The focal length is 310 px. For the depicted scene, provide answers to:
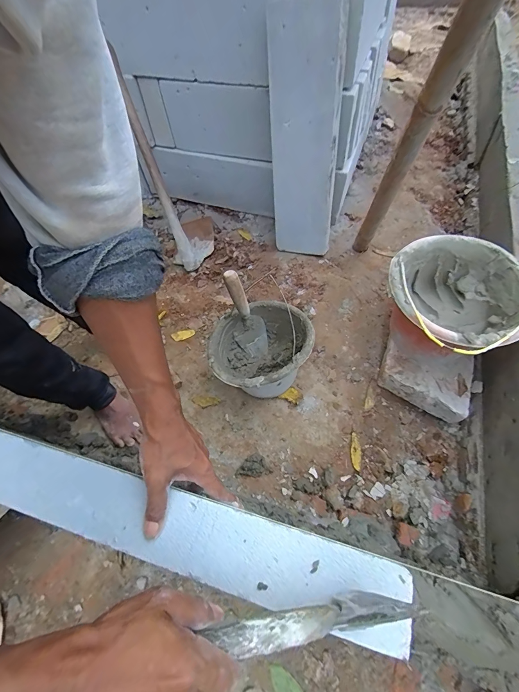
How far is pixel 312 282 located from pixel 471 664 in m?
0.85

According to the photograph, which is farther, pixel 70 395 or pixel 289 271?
pixel 289 271

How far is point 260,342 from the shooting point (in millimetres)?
875

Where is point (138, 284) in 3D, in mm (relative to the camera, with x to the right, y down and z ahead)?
(-106, -54, 271)

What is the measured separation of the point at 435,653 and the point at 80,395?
76.1 centimetres

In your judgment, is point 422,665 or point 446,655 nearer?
point 446,655

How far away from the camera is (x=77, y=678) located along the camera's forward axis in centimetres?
19.6

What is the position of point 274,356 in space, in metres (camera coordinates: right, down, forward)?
(0.044, 0.029, 0.876)

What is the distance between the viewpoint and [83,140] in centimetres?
21.2

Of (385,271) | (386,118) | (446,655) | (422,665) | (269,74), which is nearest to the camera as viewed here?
(446,655)

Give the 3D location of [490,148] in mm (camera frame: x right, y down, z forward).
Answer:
(878, -752, 1176)

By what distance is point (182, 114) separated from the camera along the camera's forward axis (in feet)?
3.49

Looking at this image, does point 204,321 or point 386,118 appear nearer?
point 204,321

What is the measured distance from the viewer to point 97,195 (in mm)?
238

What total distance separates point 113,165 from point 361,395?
761 mm

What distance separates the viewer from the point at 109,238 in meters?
0.24

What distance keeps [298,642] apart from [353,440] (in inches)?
22.39

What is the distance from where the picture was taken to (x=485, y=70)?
1.70 m

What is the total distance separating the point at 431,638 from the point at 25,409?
1.00 meters

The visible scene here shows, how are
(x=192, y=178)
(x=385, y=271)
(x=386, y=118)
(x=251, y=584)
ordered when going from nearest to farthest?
(x=251, y=584), (x=385, y=271), (x=192, y=178), (x=386, y=118)

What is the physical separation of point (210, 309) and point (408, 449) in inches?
28.35

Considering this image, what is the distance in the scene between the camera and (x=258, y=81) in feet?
2.83

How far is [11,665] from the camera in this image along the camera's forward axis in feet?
0.61
